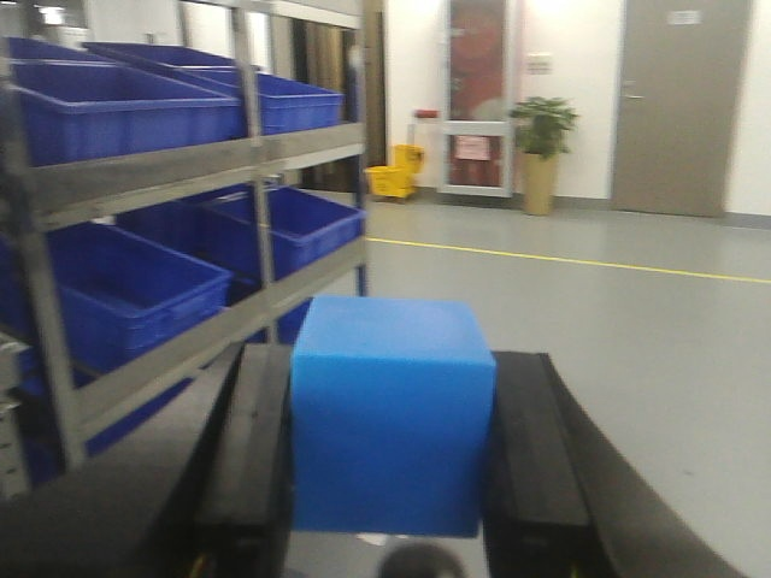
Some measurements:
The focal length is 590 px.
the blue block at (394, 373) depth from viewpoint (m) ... 0.097
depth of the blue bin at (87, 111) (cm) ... 95.8
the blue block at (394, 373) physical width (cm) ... 3.2
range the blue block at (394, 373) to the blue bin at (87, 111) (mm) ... 1010
